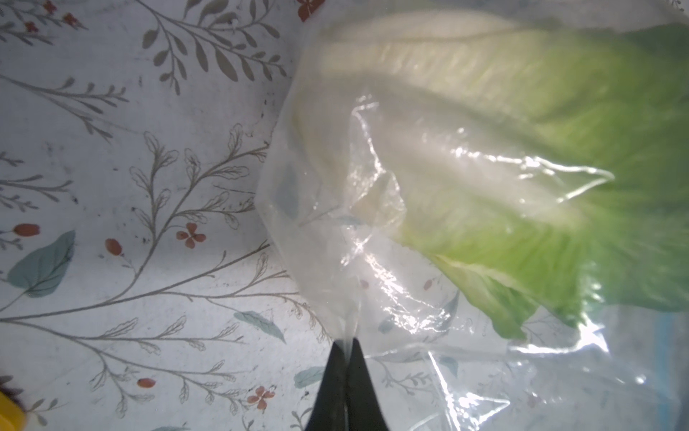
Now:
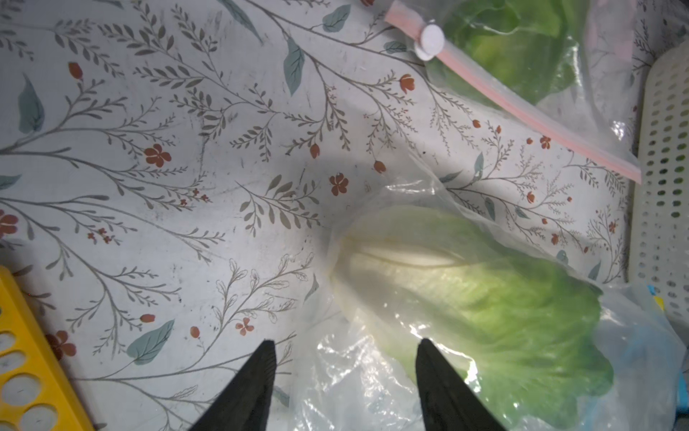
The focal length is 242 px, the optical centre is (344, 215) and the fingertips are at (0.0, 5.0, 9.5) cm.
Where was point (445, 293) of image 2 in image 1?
[503, 96]
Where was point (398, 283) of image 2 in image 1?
[418, 84]
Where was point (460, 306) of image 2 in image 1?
[534, 117]
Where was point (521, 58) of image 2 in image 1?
out of view
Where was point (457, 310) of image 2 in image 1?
[528, 124]
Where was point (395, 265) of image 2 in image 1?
[409, 44]
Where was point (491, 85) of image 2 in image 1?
out of view
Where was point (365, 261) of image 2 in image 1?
[350, 55]
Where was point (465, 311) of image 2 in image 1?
[542, 124]
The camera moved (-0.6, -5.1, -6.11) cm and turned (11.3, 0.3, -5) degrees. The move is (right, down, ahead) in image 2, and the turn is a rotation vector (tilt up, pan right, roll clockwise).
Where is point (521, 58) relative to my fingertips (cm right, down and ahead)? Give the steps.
In image 1: out of view, so can't triangulate
Estimated depth: about 15.3 cm
Right of the camera: about 11.3 cm
Down from the camera: about -9.3 cm
Offset = (right, down, depth) - fingertips = (11.3, -9.3, 15.3) - (0.0, 5.0, 9.5) = (11.3, -14.3, 5.8) cm
Between the fingers? no
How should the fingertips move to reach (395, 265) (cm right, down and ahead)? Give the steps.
In image 1: (409, 44)
Lens distortion: small
Without the rotation = (409, 44) rotated by (-11.3, -0.3, 5) degrees = (412, 113)
Shift in y = 113 - 265 = -152 px
Pixels from centre = 113 - 215 = -102 px
Depth = (focal length * move down - pixels from centre * move ahead) / shift = (242 * (-5.1) - (-102) * (-6.11)) / (-152) = (-1234.2 - 623.22) / (-152) = -1857.42 / (-152) = 12.2 cm
Right of the camera = (x - centre x) * depth / focal length = (395 - 344) * 12.2 / 242 = 2.6 cm
Down from the camera = (y - centre y) * depth / focal length = (265 - 215) * 12.2 / 242 = 2.5 cm
Offset = (right, down, depth) - fingertips = (2.6, 2.5, 12.2) - (0.0, 5.0, 9.5) = (2.6, -2.5, 2.7) cm
Between the fingers? no
